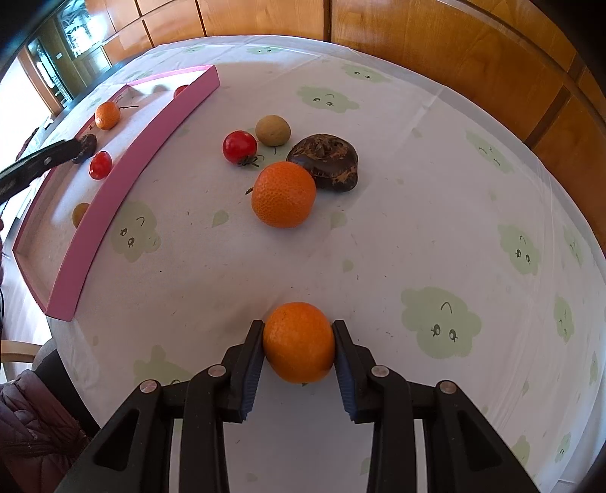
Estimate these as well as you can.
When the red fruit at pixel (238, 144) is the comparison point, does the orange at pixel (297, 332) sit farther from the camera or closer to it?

closer

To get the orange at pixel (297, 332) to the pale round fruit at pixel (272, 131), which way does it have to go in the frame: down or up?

up

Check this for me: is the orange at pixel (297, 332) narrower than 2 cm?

nope

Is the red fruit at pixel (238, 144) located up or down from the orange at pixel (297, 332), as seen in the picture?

up

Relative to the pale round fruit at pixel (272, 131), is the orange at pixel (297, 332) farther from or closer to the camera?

closer

